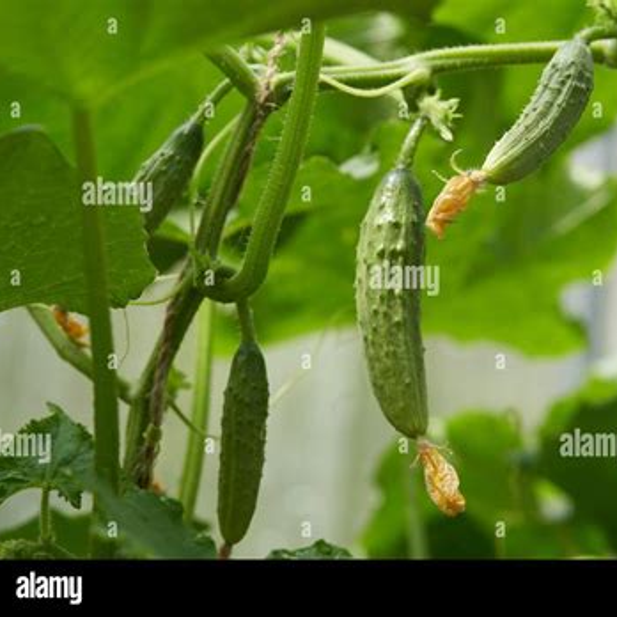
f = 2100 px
Depth estimate for the small immature cucumber seen at <394, 305>, please.
A: 110.5 centimeters
B: 68.4 centimeters
Answer: B
Tell me the distance between the camera and the hanging cucumber seen at <242, 435>.
A: 316.5 centimeters
B: 149.0 centimeters
C: 70.1 centimeters
Answer: C
The hanging cucumber seen at <242, 435> and the small immature cucumber seen at <394, 305>: distance?
A: 14.9 centimeters
B: 3.2 centimeters
C: 6.9 centimeters
D: 1.5 centimeters
Answer: C
How far is the surface at <48, 23> from me, looking through this camera?
A: 30.1 centimeters
B: 61.9 centimeters
C: 127.0 centimeters
Answer: B
Between the surface at <484, 23> and the surface at <13, 460>, which is further from where the shot was taken?
A: the surface at <13, 460>
B: the surface at <484, 23>
Answer: B
In this picture, how far from the camera is the surface at <71, 265>?
A: 71.7 centimeters
B: 42.9 centimeters
Answer: A
